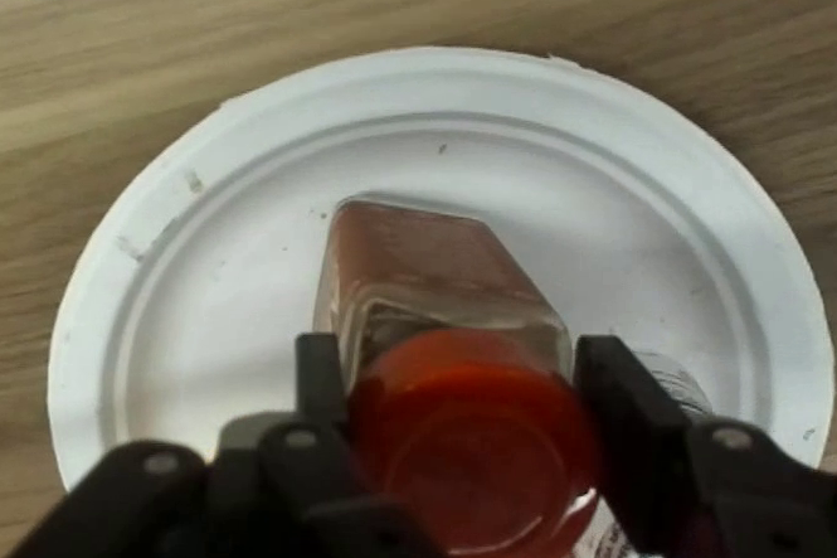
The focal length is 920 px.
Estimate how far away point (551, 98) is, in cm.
22.3
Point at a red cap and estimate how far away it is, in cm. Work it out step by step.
Position in the image: (471, 426)
Edge pixels: (390, 350), (574, 540)
Size in the image = √((574 − 390)² + (540 − 350)²) = 264 px
Real size ≈ 4.3 cm
Distance = focal length × real size / size in the image = 920 × 4.3 / 264 = 15.0 cm
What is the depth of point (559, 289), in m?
0.262
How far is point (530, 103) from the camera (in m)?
0.224
